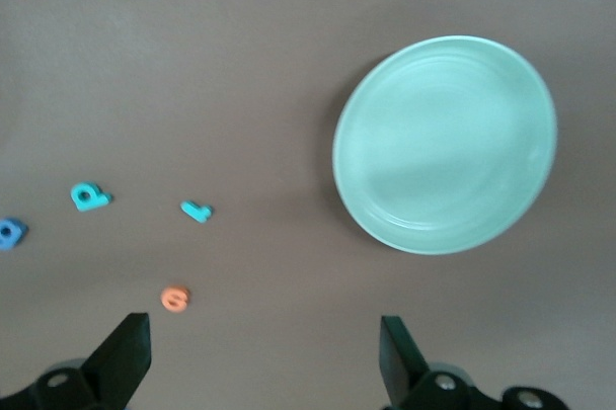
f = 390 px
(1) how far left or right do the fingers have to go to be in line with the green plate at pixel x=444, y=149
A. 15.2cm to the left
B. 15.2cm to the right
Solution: B.
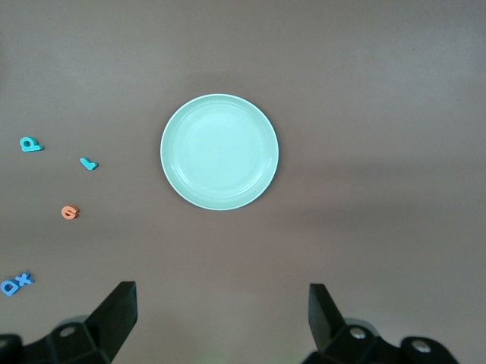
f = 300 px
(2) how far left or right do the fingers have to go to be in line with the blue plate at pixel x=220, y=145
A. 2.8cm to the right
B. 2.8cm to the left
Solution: B.
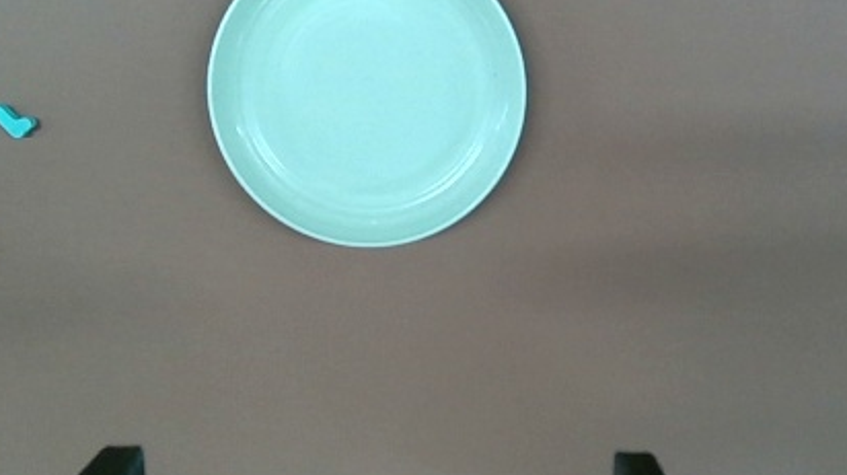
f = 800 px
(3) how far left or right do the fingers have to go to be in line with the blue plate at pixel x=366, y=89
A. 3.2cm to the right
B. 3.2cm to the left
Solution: B.
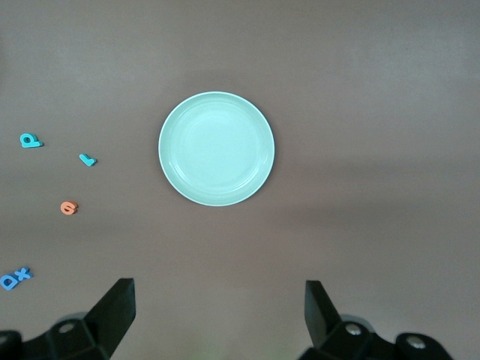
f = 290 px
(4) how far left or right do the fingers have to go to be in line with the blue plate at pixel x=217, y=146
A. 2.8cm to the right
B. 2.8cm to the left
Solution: B.
